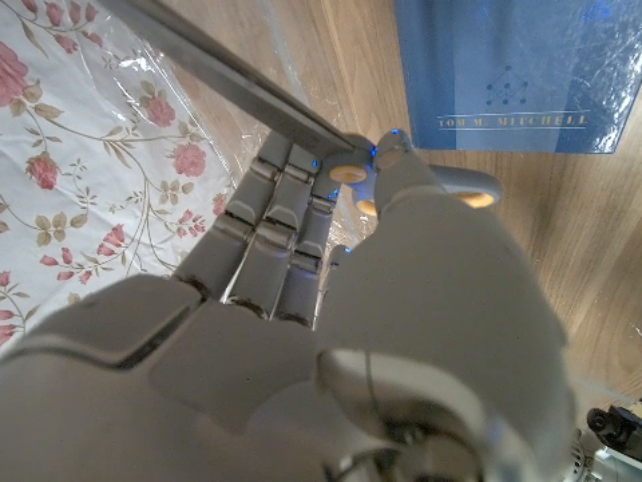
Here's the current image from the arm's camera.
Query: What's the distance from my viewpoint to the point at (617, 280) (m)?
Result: ~0.336 m
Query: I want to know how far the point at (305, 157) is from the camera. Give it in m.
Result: ~0.138 m
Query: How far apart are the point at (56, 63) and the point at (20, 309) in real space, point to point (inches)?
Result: ~13.0 in
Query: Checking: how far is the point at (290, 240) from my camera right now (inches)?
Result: ~4.9 in
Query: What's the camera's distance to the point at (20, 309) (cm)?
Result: ~43.3 cm
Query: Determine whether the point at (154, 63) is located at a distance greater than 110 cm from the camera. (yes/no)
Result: No
